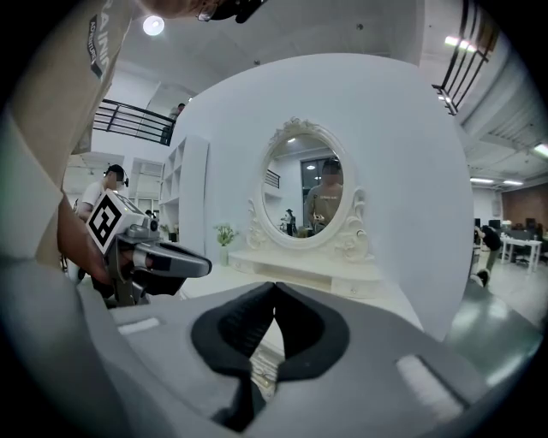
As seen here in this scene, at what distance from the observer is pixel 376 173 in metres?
0.462

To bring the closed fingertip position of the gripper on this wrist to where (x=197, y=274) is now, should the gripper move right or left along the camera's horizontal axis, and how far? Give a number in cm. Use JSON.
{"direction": "left", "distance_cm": 10.1}

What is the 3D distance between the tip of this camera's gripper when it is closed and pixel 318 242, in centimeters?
51.7

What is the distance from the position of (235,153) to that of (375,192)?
968 mm

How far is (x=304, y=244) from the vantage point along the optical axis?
611 millimetres

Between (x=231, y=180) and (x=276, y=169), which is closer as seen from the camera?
(x=276, y=169)

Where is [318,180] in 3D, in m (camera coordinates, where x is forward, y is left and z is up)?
(0.631, -0.221, 0.190)

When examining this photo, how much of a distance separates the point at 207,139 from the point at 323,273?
5.396 feet

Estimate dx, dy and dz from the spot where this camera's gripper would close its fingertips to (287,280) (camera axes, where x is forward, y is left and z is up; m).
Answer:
(0.473, -0.062, -0.244)

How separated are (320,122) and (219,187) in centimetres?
89.9

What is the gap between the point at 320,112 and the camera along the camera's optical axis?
1.896ft

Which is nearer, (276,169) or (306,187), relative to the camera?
(306,187)

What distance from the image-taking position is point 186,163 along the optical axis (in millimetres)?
1036

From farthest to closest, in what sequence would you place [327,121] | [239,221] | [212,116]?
[212,116] → [239,221] → [327,121]

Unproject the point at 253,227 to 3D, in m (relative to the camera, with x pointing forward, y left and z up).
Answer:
(0.782, 0.134, -0.056)

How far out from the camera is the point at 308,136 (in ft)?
2.106

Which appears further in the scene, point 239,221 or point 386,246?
point 239,221

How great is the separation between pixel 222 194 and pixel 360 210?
97.7 centimetres

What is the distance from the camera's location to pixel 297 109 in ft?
2.136

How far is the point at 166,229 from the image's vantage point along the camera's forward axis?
138.3 centimetres

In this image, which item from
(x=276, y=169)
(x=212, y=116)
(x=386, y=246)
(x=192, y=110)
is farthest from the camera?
(x=192, y=110)

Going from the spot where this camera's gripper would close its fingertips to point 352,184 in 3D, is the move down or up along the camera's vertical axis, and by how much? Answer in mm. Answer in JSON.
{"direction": "up", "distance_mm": 200}

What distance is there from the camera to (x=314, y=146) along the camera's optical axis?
2.073 ft

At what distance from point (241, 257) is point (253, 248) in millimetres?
121

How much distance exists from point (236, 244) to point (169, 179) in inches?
51.32

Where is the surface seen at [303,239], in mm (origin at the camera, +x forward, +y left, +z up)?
(616, -135, -107)

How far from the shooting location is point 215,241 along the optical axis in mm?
1083
